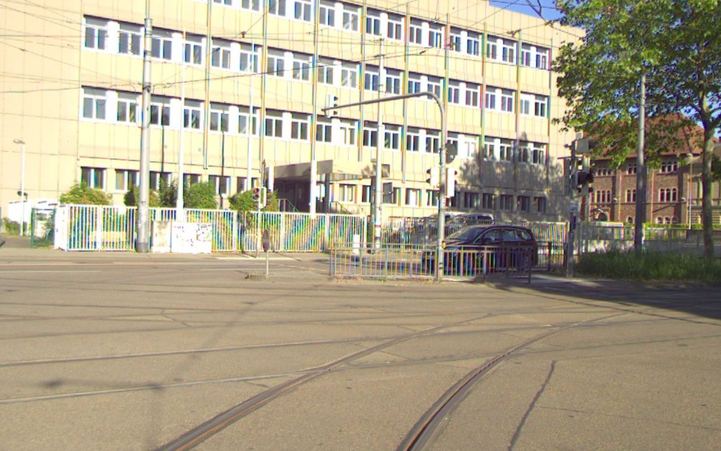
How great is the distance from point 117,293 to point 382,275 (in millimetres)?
7796

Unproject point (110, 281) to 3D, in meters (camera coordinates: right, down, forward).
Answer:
(-5.45, 1.18, 14.22)

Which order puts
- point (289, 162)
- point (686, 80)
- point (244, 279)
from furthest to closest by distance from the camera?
point (289, 162) > point (686, 80) > point (244, 279)

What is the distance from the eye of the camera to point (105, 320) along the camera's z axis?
8988mm

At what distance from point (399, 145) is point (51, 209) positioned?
36.5 m

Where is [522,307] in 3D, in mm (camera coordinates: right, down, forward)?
(2981, 1479, 13144)

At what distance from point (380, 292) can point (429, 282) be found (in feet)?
10.7

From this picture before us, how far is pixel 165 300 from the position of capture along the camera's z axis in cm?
1162

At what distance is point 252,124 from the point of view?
51.9m

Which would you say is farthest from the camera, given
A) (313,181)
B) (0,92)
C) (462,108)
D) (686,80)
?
(462,108)

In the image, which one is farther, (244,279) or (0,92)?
(0,92)

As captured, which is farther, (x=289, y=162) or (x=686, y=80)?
(x=289, y=162)

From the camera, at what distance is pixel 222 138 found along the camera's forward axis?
5027 centimetres

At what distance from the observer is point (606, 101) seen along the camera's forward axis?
2661cm

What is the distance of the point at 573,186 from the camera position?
21244 millimetres

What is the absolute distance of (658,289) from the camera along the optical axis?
1922 centimetres

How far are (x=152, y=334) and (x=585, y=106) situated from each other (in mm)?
22534

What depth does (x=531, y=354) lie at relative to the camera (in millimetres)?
8313

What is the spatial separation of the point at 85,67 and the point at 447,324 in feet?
133

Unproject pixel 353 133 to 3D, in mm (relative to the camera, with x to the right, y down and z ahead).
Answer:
(-708, -7521, 57657)

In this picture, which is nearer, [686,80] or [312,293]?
[312,293]

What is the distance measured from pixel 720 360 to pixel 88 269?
13.8 m

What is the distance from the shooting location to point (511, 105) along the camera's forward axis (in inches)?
2703
